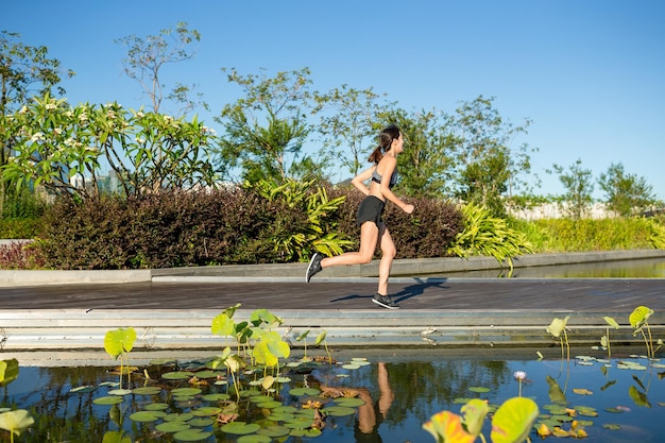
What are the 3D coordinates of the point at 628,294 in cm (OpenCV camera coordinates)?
(354, 88, 820)

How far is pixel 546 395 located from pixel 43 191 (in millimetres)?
25025

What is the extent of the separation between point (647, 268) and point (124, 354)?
51.1 feet

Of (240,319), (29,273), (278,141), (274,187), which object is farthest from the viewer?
(278,141)

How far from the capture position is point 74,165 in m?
12.9

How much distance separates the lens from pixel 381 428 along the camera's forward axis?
3576 mm

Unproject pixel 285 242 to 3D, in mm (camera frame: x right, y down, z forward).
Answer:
(-950, 427, 13766)

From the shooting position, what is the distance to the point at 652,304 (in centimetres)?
715

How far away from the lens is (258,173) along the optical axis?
61.7 ft

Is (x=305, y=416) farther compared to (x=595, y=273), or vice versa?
(x=595, y=273)

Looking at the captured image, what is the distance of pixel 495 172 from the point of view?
76.6 feet

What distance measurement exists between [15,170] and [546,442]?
11.9 meters

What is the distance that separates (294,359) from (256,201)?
826 centimetres

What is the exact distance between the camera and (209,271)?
1189 cm

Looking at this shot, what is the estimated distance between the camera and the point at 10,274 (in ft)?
35.8

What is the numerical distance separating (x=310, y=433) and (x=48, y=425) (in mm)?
1409

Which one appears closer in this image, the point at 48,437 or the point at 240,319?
the point at 48,437

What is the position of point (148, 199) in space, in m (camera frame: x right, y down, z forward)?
(-3.34, -0.40, 12.40)

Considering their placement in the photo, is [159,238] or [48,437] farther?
[159,238]

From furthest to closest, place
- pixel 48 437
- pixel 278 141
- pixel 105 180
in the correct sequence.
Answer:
pixel 105 180 → pixel 278 141 → pixel 48 437

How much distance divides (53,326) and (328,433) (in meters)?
3.58

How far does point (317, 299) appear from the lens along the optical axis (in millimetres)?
7926

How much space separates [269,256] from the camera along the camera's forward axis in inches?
542
